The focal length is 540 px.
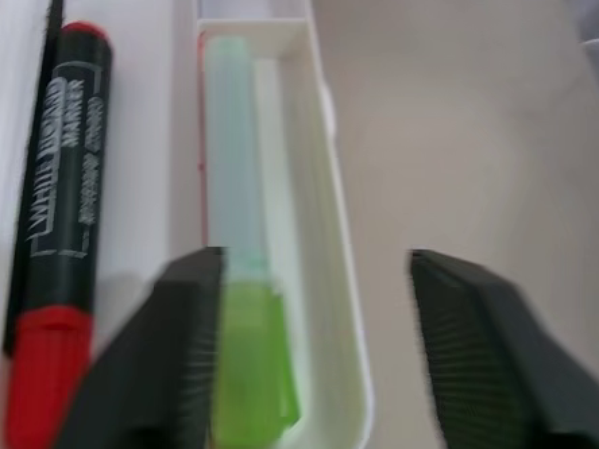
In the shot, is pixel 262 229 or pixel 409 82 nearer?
pixel 262 229

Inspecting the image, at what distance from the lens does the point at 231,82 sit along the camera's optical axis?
0.167 metres

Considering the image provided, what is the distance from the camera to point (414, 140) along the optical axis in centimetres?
17.6

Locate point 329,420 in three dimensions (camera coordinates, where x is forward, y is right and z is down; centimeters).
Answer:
(13.0, 0.7, 4.8)

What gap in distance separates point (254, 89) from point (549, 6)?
0.132m

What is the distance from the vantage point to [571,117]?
0.189 metres

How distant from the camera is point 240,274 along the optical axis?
0.136 m

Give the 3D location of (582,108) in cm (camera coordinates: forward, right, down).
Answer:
(19.3, 10.2, -4.2)

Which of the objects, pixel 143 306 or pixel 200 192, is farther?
pixel 200 192

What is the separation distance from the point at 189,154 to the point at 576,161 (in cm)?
12.8

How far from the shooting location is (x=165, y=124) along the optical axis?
16.5cm

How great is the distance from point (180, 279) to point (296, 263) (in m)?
0.056

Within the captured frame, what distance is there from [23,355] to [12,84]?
8.0 cm

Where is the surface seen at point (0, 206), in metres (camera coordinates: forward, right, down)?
(0.133, -0.077, -0.004)

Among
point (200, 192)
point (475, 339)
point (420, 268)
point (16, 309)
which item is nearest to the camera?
point (475, 339)

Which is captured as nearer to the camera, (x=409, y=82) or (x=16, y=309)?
(x=16, y=309)

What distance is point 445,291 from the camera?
0.287 ft

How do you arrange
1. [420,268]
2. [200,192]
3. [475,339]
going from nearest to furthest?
[475,339], [420,268], [200,192]

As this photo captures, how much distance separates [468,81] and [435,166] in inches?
1.61

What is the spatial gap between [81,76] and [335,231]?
0.087 meters

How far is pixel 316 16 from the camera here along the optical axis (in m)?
0.194

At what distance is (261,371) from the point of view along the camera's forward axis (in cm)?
12.6

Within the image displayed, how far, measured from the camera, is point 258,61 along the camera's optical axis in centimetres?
17.6
